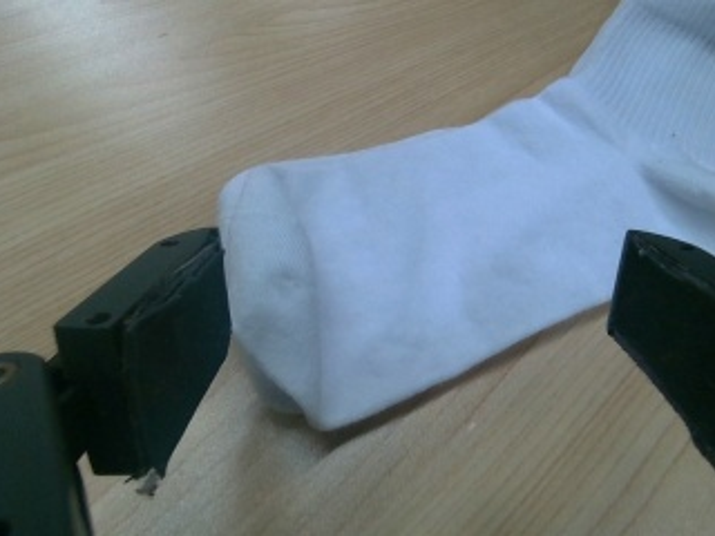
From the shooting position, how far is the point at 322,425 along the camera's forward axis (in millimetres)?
117

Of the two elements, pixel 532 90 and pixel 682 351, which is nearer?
pixel 682 351

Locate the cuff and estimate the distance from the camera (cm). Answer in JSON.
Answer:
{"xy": [698, 68], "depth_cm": 20.5}

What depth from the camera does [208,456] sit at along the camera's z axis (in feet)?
0.408

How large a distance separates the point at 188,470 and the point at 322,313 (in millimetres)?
51

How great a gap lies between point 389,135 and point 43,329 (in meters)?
0.130

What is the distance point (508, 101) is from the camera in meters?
0.197

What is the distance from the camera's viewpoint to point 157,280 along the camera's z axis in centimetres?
7.9

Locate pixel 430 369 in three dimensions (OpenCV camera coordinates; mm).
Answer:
(20, 27, 128)

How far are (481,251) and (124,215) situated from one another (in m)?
0.116

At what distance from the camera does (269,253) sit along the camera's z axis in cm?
12.0

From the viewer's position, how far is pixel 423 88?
0.658 feet

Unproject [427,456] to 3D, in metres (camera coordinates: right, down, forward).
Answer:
(0.018, 0.049, 0.125)

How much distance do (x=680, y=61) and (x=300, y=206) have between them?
0.609 ft

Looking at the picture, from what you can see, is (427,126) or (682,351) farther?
(427,126)

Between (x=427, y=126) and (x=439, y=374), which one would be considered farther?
(x=427, y=126)

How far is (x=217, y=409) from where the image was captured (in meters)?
0.131

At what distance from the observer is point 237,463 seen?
124 millimetres
